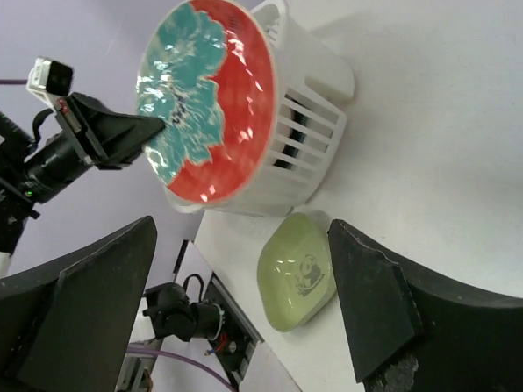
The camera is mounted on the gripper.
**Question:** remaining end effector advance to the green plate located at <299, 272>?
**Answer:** 14.0 cm forward.

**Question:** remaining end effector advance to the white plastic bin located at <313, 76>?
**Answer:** 31.3 cm forward.

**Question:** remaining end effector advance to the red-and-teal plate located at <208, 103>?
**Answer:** 21.9 cm forward.

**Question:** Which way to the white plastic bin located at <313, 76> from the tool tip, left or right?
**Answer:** Right!

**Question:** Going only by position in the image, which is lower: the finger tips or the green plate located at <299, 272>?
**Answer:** The green plate located at <299, 272>.

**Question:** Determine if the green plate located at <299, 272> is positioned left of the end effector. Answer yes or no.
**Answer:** No.

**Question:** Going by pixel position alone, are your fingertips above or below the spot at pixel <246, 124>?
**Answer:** Below.

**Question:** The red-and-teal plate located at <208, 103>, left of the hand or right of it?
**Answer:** left

